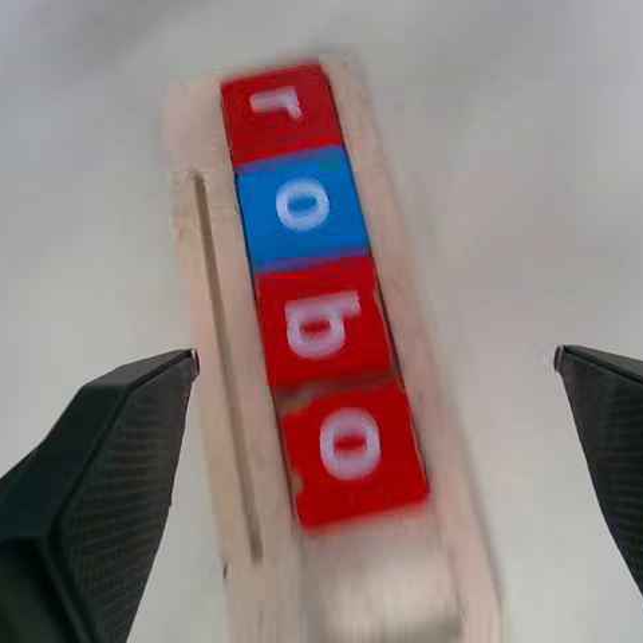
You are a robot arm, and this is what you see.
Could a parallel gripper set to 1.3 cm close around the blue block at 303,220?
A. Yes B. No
B
